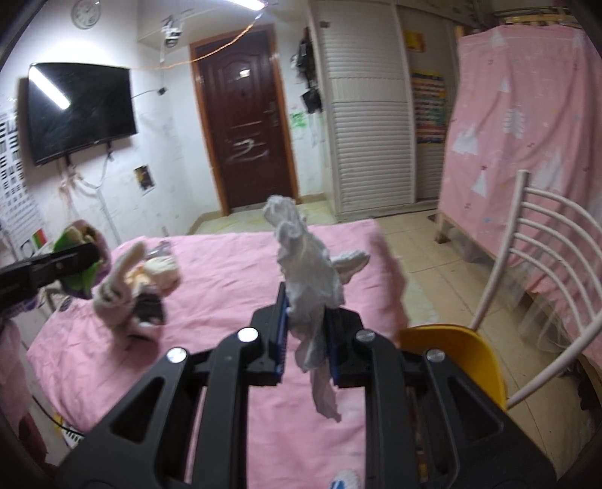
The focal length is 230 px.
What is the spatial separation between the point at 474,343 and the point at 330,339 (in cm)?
33.5

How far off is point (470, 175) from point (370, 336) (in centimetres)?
143.4

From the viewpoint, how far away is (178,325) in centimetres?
21.7

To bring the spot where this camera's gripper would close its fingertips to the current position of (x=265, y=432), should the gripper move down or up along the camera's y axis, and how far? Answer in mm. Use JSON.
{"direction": "down", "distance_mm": 105}

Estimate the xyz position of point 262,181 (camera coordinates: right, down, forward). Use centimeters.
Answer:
(-46.0, -60.8, 245.4)

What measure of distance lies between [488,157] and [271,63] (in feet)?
6.896

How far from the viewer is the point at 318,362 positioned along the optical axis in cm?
8.9

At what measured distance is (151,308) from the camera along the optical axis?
21.8cm

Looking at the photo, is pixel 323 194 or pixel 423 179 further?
pixel 323 194

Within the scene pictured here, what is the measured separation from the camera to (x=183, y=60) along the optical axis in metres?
1.639

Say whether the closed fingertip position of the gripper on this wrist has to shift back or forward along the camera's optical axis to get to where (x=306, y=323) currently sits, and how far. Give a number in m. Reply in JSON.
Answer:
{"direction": "back", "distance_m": 0.037}

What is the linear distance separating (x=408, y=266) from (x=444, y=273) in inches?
10.08

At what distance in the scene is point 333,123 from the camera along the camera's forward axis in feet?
5.338

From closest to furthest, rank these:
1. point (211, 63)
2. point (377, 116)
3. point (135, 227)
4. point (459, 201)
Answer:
point (459, 201), point (135, 227), point (377, 116), point (211, 63)

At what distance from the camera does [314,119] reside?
75.73 inches

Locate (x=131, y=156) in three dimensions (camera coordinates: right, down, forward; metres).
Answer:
(-1.280, -0.595, 1.280)

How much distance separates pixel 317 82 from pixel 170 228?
174.0cm

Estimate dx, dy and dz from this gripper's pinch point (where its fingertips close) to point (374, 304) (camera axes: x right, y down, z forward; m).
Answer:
(0.066, 0.028, 0.081)

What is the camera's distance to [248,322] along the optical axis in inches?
8.42

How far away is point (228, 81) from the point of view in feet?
6.244

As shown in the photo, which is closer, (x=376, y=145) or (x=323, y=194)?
(x=376, y=145)

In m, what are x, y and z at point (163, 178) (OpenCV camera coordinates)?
(-1.271, -0.523, 1.752)

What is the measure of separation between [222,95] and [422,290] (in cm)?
246.5

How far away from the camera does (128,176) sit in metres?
1.248

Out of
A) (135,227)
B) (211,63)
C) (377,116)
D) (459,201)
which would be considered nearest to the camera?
(459,201)

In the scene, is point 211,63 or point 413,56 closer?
point 413,56

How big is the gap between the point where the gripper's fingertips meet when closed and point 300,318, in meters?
0.037
